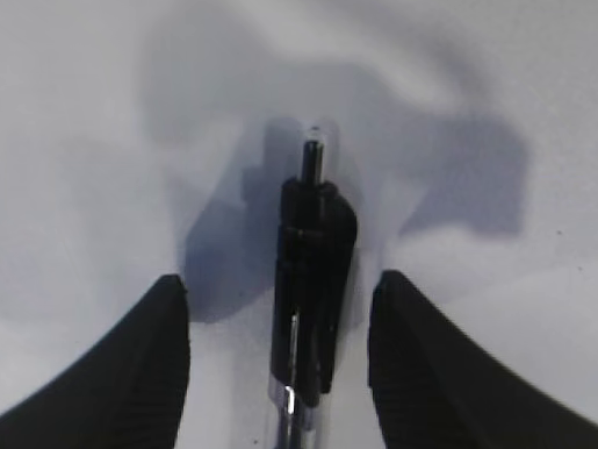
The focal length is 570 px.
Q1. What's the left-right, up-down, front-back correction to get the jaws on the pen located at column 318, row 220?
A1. Should be 0.9 centimetres right, 1.7 centimetres up and 0.1 centimetres back.

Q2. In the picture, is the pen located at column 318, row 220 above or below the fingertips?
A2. The pen located at column 318, row 220 appears above the fingertips in the picture.

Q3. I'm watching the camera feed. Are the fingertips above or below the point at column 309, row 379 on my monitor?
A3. In the photo, the fingertips are above the point at column 309, row 379.

